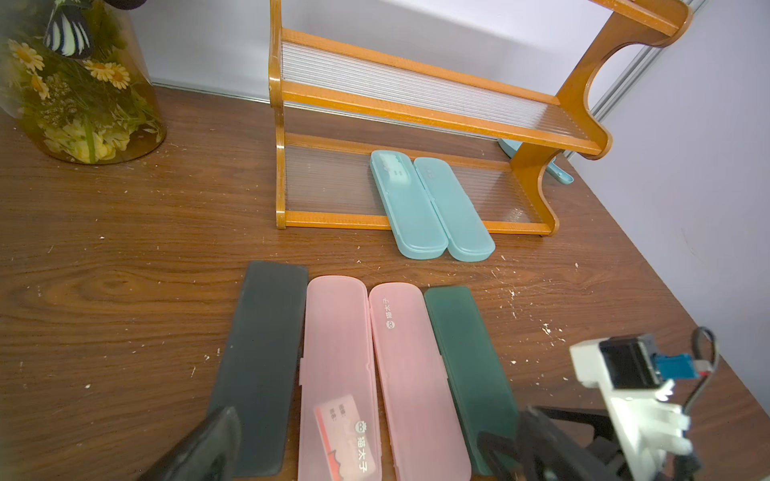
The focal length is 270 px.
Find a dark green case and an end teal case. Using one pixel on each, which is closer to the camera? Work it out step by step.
Dark green case: pixel (485, 403), depth ≈ 29.3 cm
End teal case: pixel (471, 244), depth ≈ 39.7 cm
Comparison: 29.3 < 39.7
Closer: dark green case
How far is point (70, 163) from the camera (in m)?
0.342
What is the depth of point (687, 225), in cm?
58.9
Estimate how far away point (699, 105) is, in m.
0.576
